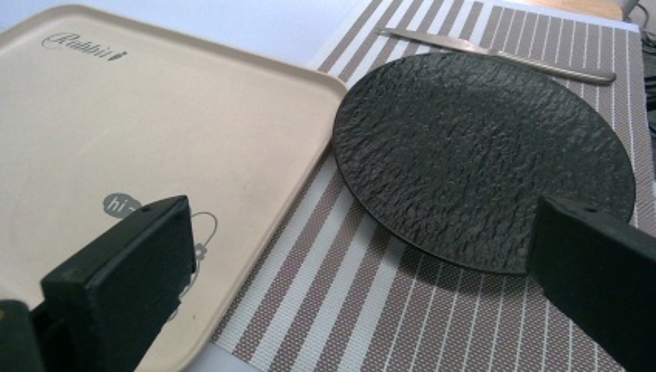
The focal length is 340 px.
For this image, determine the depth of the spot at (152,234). The spot at (152,234) sits about 7.1 cm away.
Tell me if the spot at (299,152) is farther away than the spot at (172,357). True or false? True.
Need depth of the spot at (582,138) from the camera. Roughly 25.4 cm from the viewpoint.
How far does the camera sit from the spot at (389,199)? The camera is 22.5 cm from the spot at (389,199).
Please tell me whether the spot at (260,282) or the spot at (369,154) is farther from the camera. The more distant is the spot at (369,154).
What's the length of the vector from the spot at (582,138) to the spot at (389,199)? Close to 16.2 cm.
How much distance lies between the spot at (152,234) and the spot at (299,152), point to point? I get 20.2 cm.
